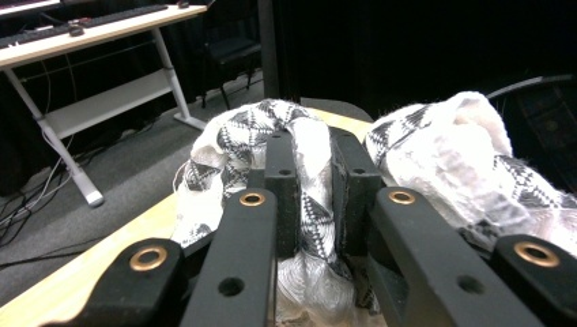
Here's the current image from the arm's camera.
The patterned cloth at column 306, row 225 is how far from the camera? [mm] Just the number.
92

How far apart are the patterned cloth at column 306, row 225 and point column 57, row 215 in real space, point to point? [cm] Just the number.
179.2

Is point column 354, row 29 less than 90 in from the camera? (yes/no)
Yes

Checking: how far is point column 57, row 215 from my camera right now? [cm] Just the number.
144.8

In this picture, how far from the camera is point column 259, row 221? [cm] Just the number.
6.6

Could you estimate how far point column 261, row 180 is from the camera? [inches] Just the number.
3.6

